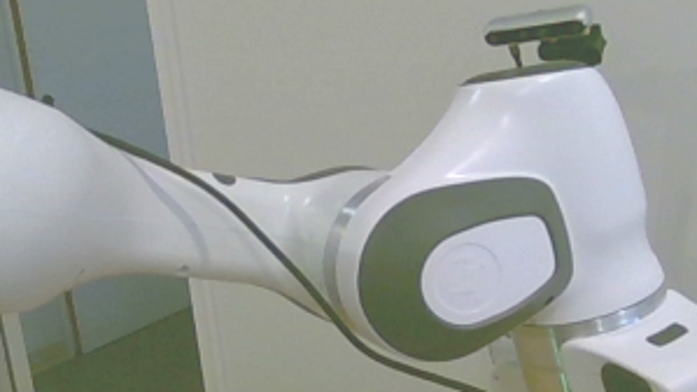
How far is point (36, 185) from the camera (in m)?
0.378
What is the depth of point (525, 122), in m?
0.445
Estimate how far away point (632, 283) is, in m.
0.465
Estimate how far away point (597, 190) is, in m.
0.451
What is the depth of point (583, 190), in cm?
45.0
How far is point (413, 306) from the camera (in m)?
0.427
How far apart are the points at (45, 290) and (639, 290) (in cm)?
29.6
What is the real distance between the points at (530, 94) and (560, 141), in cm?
2.7
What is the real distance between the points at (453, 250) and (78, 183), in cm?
17.4
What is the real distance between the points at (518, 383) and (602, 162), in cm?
17.2
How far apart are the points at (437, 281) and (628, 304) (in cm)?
11.6
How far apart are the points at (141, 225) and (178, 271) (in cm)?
3.9
